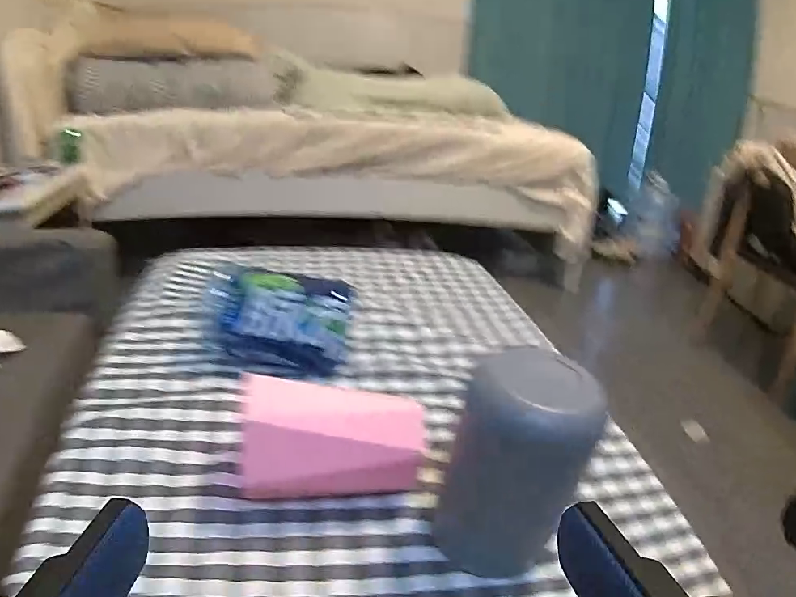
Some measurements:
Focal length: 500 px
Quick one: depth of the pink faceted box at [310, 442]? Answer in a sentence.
The pink faceted box at [310, 442] is at a depth of 24.2 cm.
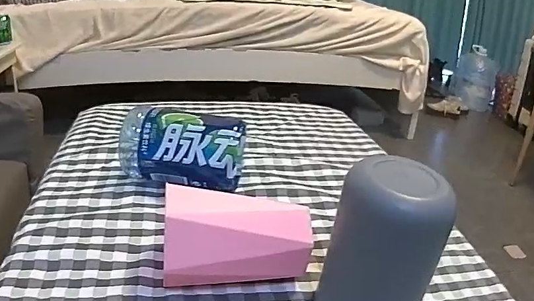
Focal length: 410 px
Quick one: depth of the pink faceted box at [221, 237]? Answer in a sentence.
The pink faceted box at [221, 237] is at a depth of 24.7 cm.
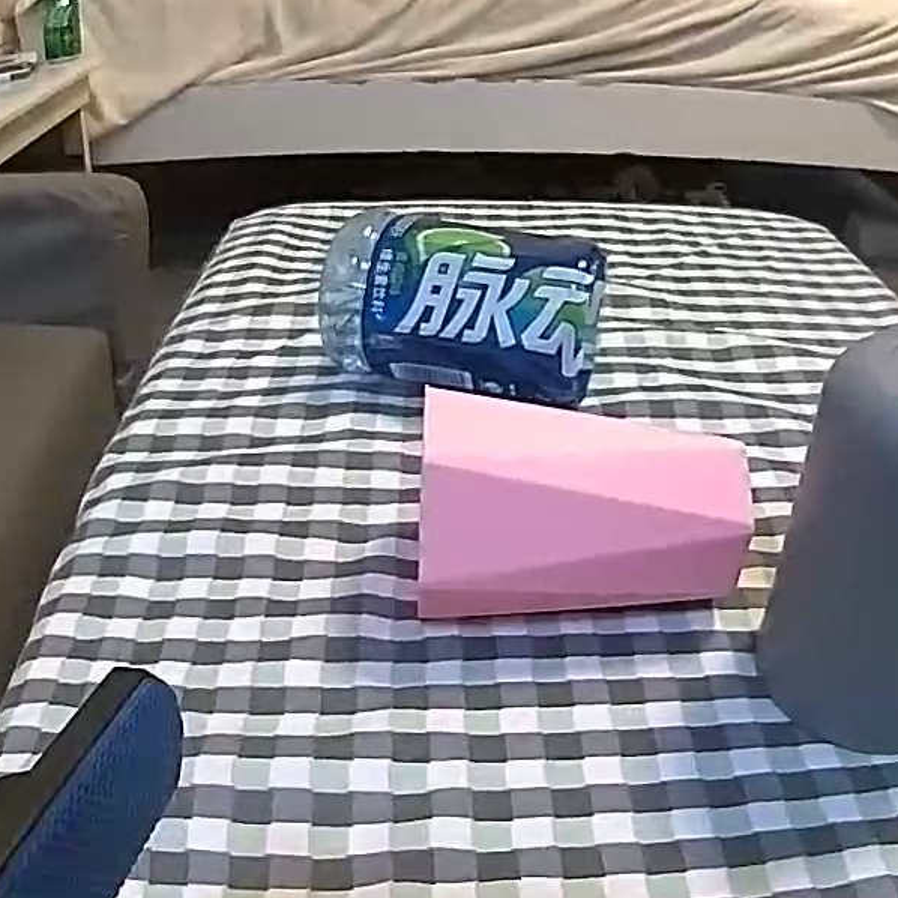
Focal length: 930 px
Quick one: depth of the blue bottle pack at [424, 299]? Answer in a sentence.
The blue bottle pack at [424, 299] is at a depth of 35.8 cm.
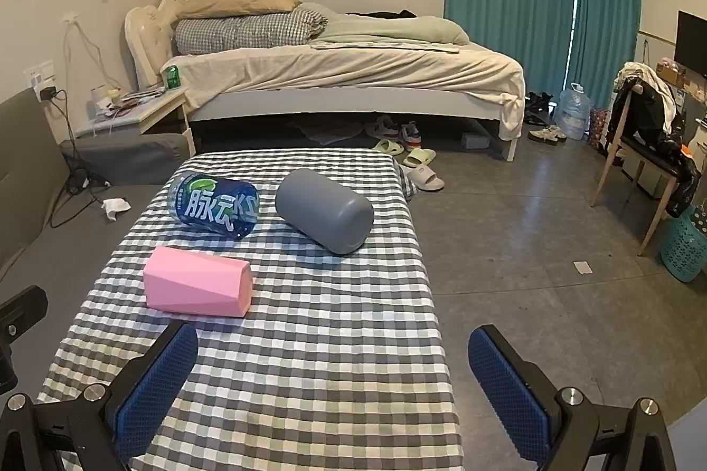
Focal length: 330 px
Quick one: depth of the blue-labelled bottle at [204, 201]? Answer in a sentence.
The blue-labelled bottle at [204, 201] is at a depth of 36.6 cm.
